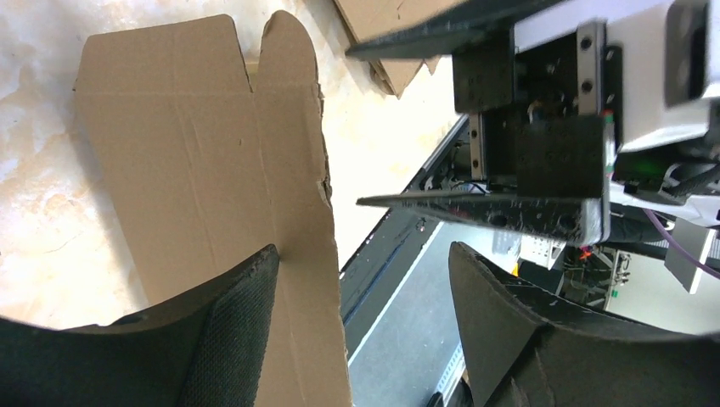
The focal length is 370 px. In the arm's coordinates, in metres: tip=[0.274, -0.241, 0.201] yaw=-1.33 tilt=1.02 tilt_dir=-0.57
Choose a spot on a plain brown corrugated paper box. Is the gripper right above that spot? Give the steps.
Plain brown corrugated paper box: pixel (208, 146)
Going straight down, the gripper lands at: (169, 188)
Offset right in the picture ≈ -0.029 m, ignoring height (the point only appears right of the landing spot because of the viewpoint)
Offset up in the picture ≈ 0.040 m
Picture right, in the arm's axes = (cos(yaw), sin(yaw)) = (cos(-1.33), sin(-1.33)) = (0.238, -0.971)
Picture up, in the arm's axes = (-sin(yaw), cos(yaw)) = (0.971, 0.238)
Move = offset right × picture right + offset up × picture up = -0.029 × (0.238, -0.971) + 0.040 × (0.971, 0.238) = (0.032, 0.038) m
Target = tip + move = (0.274, -0.241) + (0.032, 0.038) = (0.306, -0.203) m
Length of the move = √(0.032² + 0.038²) = 0.050 m
Lined up (within 0.02 m)? 0.050 ≥ 0.02, so no
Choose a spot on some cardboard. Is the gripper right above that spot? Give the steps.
Cardboard: pixel (376, 17)
Going straight down, the gripper lands at: (169, 188)
Offset right in the picture ≈ 0.192 m
Offset up in the picture ≈ 0.143 m
Picture right, in the arm's axes = (cos(yaw), sin(yaw)) = (cos(-1.33), sin(-1.33)) = (0.238, -0.971)
Picture up, in the arm's axes = (-sin(yaw), cos(yaw)) = (0.971, 0.238)
Move = offset right × picture right + offset up × picture up = 0.192 × (0.238, -0.971) + 0.143 × (0.971, 0.238) = (0.185, -0.152) m
Target = tip + move = (0.274, -0.241) + (0.185, -0.152) = (0.459, -0.393) m
Length of the move = √(0.185² + (-0.152)²) = 0.239 m
Lined up (within 0.02 m)? 0.239 ≥ 0.02, so no
